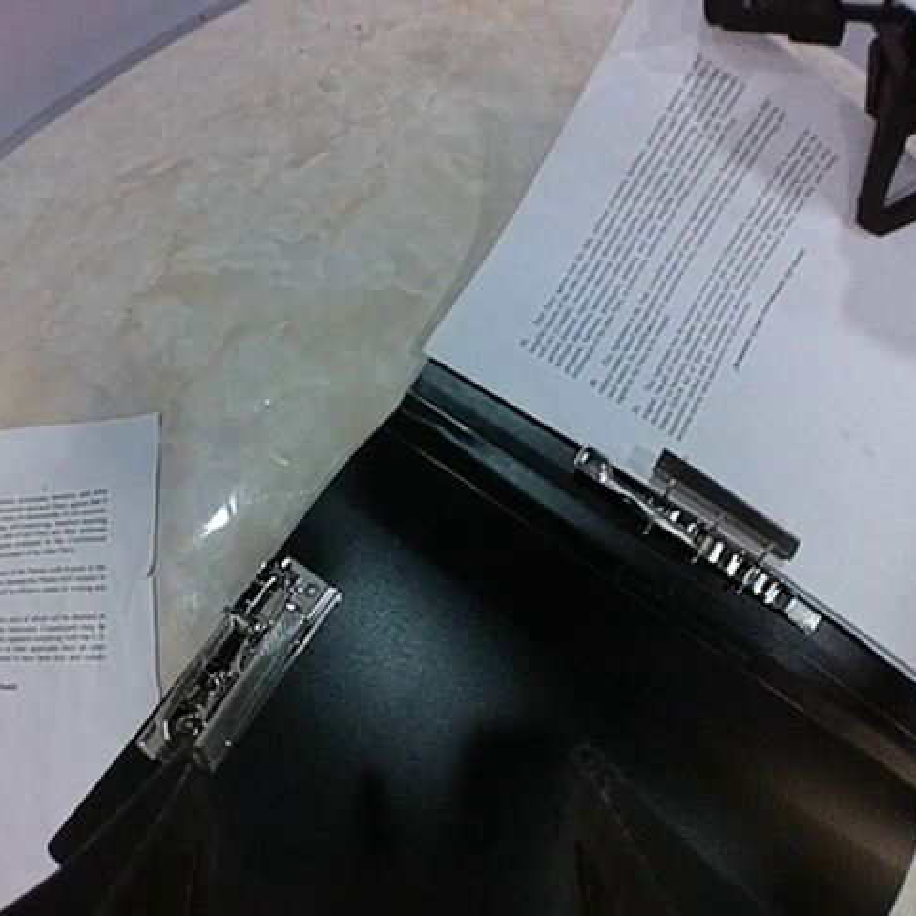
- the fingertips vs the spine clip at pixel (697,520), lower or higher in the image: lower
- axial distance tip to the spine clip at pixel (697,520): 14 cm
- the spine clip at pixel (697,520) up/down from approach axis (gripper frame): down 4 cm
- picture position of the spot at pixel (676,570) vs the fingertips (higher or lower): higher
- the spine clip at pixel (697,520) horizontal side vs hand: right
